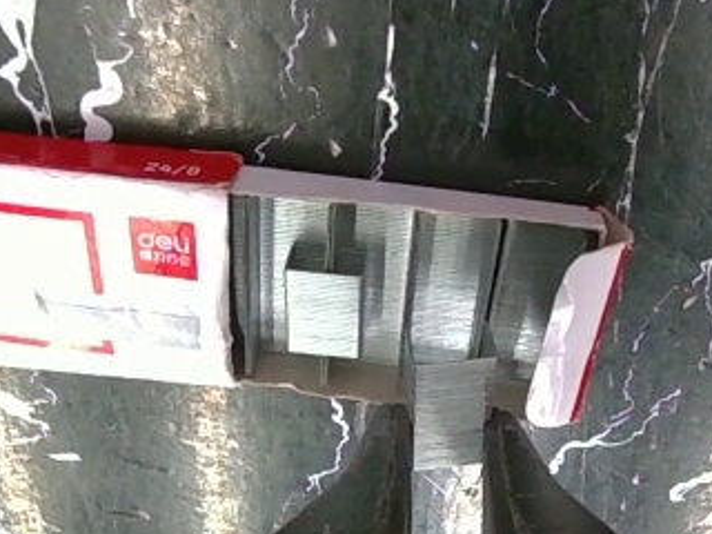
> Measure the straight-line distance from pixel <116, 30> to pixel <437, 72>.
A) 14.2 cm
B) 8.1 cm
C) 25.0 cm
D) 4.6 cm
D
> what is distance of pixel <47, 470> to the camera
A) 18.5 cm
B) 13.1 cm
A
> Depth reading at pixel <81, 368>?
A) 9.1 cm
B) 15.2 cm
B
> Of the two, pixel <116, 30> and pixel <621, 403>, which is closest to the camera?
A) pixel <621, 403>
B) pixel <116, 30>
B
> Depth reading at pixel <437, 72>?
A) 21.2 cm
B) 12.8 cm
B
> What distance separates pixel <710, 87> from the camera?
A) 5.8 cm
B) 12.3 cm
B
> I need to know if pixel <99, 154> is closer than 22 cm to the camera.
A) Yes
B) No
A
